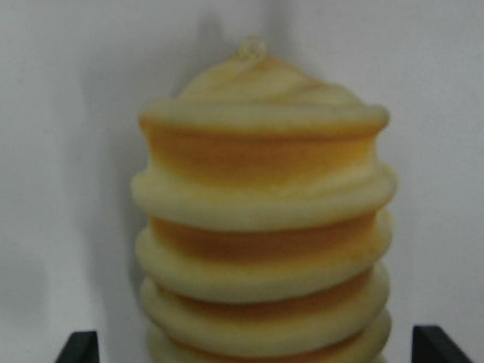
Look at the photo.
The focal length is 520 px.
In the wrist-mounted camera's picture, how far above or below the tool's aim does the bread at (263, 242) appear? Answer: Up: 4.4 centimetres
